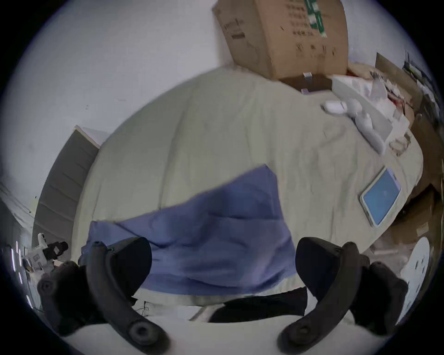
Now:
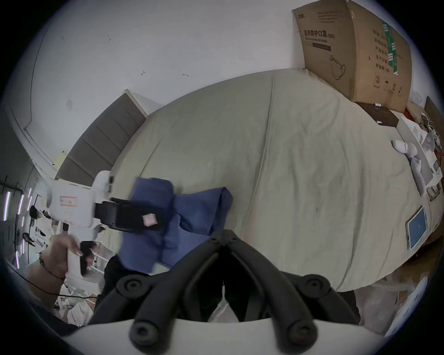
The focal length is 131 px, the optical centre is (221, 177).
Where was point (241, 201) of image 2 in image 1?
[151, 212]
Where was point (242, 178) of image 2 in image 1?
[152, 191]
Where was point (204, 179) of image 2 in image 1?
[130, 200]
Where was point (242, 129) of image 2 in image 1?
[157, 145]
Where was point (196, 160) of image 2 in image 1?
[126, 184]
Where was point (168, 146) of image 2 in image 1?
[111, 176]
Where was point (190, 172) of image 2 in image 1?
[123, 196]
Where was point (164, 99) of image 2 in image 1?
[110, 128]
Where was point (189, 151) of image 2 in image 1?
[123, 177]
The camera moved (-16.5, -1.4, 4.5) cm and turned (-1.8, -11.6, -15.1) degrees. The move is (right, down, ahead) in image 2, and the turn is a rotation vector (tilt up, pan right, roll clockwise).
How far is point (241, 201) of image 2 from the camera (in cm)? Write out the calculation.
Same point in image 1: (151, 212)
Lens distortion: too large to triangulate
Estimated depth ≈ 26.9 cm
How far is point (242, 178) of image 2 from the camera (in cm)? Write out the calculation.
Same point in image 1: (152, 191)
Lens distortion: too large to triangulate
Estimated depth ≈ 30.0 cm
